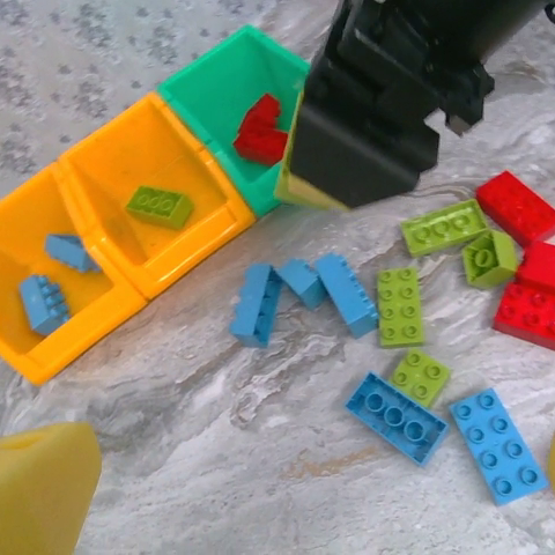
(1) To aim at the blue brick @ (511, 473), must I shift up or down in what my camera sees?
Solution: Nudge it down.
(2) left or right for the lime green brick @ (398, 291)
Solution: For the lime green brick @ (398, 291), it's right.
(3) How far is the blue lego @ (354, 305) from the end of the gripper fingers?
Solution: 24.6 centimetres in a straight line.
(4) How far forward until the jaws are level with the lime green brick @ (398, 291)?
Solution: 24.9 centimetres or so.
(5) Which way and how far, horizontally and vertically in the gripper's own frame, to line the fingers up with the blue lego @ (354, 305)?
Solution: The sideways and vertical offset from the gripper's axis to the blue lego @ (354, 305) is 2.5 centimetres to the right and 9.2 centimetres down.
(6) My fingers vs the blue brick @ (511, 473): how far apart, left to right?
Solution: Roughly 11.4 centimetres to the right.
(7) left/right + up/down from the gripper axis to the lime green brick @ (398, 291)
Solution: It's 6.1 centimetres to the right and 9.1 centimetres down in the gripper's frame.
